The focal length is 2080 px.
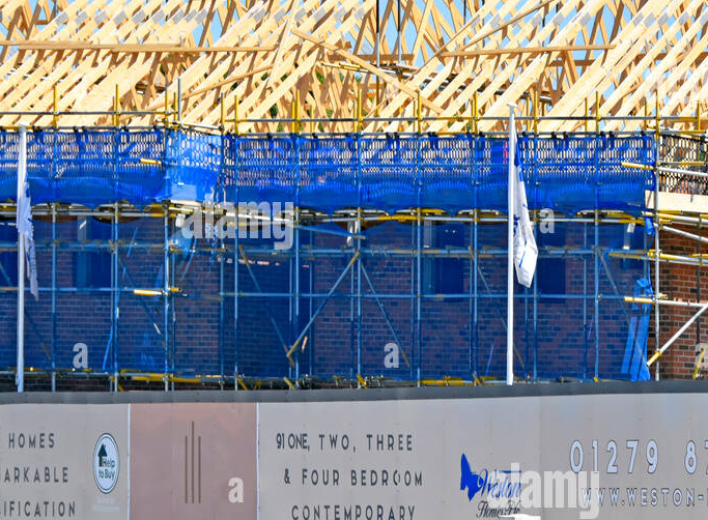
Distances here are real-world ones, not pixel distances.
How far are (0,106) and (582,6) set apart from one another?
9.67 m

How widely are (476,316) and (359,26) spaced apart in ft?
24.2

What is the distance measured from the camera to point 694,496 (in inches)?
890

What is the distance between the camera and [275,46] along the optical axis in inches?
1299

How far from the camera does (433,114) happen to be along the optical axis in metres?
31.8

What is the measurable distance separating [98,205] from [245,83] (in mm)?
3993

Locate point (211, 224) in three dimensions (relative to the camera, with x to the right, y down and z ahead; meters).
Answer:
(-2.11, -0.53, 31.00)

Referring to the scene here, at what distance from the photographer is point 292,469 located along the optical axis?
936 inches

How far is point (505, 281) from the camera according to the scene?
31.0 m

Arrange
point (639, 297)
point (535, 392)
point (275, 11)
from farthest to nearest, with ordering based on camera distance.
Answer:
point (275, 11)
point (639, 297)
point (535, 392)

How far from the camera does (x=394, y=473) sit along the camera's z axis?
77.3 ft

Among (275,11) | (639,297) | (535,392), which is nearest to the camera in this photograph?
(535,392)

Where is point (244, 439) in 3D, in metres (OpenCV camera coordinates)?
(-1.26, 2.07, 23.91)

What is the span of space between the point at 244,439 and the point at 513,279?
6.56 metres

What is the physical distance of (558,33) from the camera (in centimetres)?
3366

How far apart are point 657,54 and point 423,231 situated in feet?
15.1

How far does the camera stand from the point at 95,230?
31.7m

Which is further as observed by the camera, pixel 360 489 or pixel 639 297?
pixel 639 297

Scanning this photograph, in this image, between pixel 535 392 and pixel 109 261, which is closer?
pixel 535 392

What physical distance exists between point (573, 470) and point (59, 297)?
36.2ft

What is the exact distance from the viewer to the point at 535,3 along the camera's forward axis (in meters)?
34.4

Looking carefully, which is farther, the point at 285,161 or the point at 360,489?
the point at 285,161

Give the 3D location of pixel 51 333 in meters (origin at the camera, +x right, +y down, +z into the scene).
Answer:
(-4.53, 1.10, 31.02)
